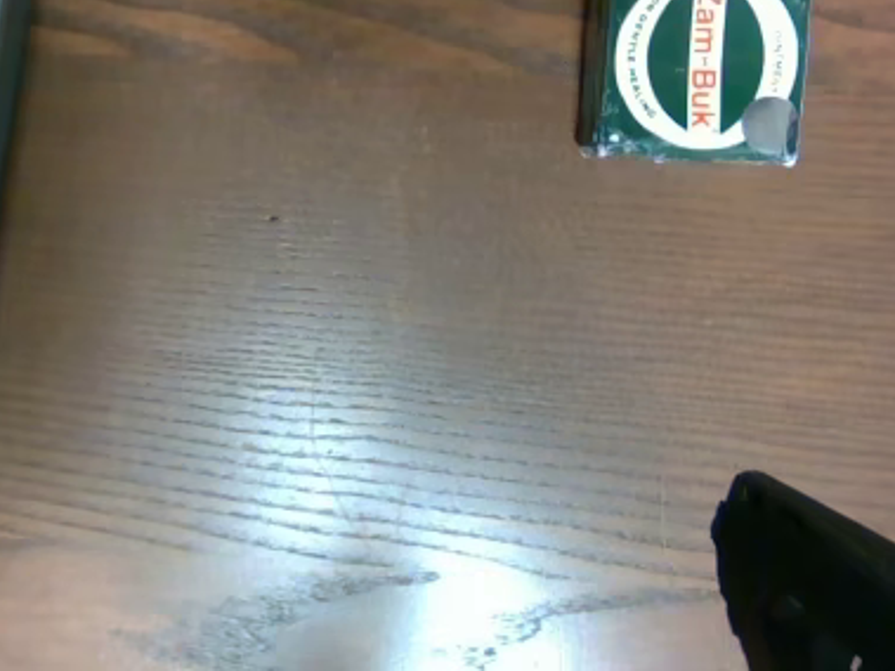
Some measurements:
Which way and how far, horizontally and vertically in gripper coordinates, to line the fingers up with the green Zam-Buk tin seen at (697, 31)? 11.0 centimeters to the right; 2.9 centimeters up
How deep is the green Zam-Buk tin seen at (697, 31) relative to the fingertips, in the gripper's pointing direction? 16.8 centimeters
